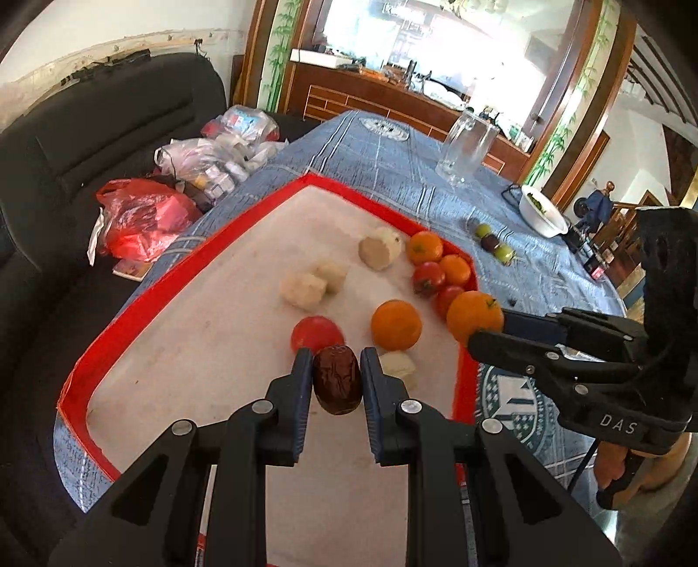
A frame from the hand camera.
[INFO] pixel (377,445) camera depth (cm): 7.0
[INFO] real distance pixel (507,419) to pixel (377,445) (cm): 19.0
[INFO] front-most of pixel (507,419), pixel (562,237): pixel (507,419)
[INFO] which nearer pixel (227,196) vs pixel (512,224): pixel (227,196)
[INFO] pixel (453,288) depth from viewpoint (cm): 21.5
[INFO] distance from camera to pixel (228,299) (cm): 17.3
